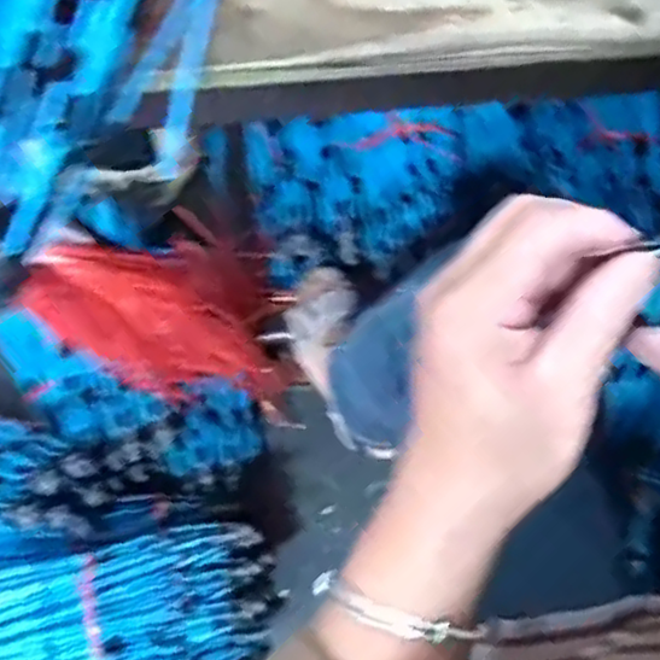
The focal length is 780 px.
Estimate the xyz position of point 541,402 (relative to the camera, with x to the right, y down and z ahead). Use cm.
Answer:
(6.5, 2.2, 23.2)

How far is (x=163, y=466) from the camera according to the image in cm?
103.9

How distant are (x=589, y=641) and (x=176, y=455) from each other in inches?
28.06

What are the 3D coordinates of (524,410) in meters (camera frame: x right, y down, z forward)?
(0.059, 0.024, 0.232)

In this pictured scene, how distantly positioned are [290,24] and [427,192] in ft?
1.71

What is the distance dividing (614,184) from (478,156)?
16.0 cm

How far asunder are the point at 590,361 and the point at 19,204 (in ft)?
0.69

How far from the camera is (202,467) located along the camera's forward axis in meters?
1.02

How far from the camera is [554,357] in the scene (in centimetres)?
23.3

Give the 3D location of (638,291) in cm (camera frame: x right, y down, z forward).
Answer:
(9.6, -1.2, 22.9)

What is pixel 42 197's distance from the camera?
0.998ft

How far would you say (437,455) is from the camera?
9.85 inches

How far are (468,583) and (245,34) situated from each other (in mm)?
234

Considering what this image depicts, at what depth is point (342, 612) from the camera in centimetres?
26.8

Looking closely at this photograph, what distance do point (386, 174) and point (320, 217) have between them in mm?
91

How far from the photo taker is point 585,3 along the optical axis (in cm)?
31.3

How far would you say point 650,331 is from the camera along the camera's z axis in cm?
26.9

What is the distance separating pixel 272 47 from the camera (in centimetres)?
32.5
